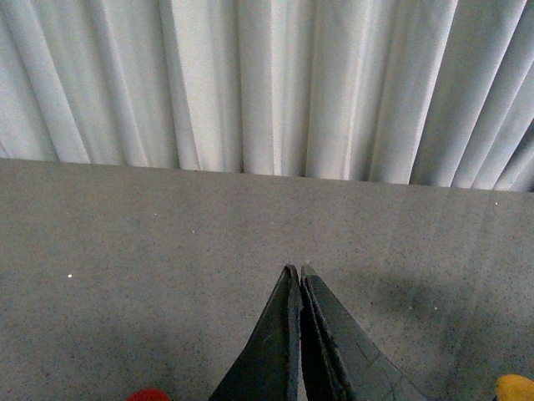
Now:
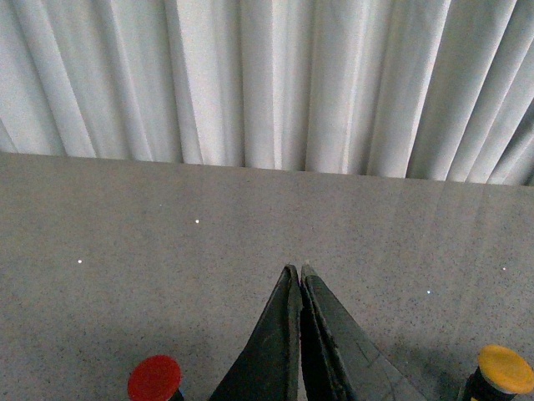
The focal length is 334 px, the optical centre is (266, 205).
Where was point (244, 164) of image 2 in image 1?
[242, 171]
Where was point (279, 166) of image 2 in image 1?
[278, 172]
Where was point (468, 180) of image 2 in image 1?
[474, 187]
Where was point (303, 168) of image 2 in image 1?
[303, 174]
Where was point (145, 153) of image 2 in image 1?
[140, 158]
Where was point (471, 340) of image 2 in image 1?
[482, 363]
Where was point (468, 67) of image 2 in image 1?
[475, 70]
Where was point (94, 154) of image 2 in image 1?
[88, 160]
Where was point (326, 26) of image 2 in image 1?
[328, 27]
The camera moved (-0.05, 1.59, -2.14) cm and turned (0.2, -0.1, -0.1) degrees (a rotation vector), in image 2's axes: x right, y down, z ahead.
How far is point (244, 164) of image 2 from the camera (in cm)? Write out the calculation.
In image 1: (242, 171)
Lens distortion: small
Corrected for the turn = (242, 171) rotated by (-0.2, 0.1, 0.1) degrees = (243, 172)
Parallax in y = 172 − 164 = 8 px, too small to triangulate
Estimated depth ≈ 73.6 cm
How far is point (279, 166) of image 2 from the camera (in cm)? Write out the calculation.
In image 1: (278, 172)
Lens distortion: small
Corrected for the turn = (278, 172) rotated by (-0.2, 0.1, 0.1) degrees = (279, 173)
Parallax in y = 173 − 166 = 7 px, too small to triangulate
Estimated depth ≈ 71.3 cm
